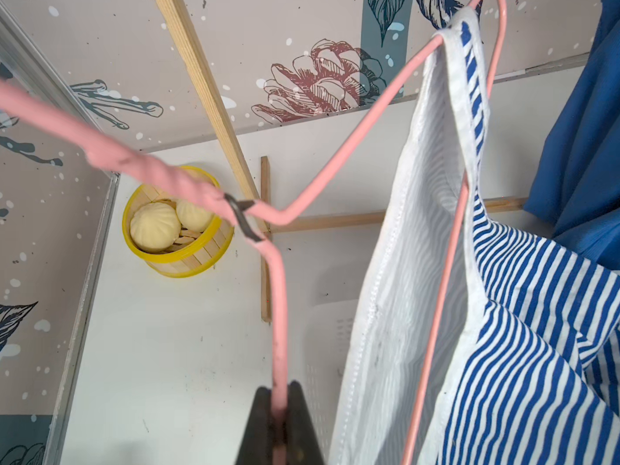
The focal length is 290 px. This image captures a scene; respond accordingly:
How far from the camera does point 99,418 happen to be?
0.360 meters

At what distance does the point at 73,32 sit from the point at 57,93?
103mm

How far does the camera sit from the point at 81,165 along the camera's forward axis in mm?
533

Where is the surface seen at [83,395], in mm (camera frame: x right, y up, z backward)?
(-315, -213, -372)

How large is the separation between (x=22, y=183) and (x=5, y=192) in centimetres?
3.2

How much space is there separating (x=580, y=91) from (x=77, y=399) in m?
0.710

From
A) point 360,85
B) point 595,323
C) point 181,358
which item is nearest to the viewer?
point 595,323

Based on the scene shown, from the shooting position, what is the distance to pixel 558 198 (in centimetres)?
41.8

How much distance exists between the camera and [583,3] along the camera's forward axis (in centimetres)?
58.5

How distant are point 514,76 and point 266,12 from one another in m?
0.492

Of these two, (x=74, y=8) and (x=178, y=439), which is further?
(x=74, y=8)

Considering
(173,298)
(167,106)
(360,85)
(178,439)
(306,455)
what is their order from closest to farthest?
1. (306,455)
2. (178,439)
3. (173,298)
4. (167,106)
5. (360,85)

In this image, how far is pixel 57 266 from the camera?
0.444 metres

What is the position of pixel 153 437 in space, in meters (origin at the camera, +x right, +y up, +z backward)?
(-0.198, -0.242, -0.349)

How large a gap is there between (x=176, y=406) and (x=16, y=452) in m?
0.226

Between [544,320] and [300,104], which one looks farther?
[300,104]

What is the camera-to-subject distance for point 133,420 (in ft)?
1.174

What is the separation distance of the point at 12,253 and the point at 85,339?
0.516ft

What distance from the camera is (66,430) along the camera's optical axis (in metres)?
0.354

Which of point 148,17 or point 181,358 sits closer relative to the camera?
point 181,358

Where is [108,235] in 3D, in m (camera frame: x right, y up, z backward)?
(-0.367, -0.006, -0.493)

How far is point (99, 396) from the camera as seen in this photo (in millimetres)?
371

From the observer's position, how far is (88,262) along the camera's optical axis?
51.5 cm
